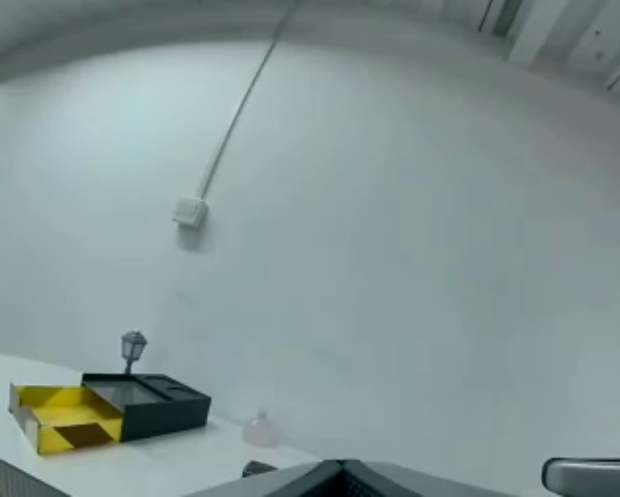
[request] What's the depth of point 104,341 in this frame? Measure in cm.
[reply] 86.4cm
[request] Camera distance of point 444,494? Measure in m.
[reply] 0.069m
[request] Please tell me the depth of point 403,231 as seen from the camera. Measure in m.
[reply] 0.864m
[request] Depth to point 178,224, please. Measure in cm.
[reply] 96.0cm
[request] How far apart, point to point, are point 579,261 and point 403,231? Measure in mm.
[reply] 628mm
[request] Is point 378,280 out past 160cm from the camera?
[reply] no
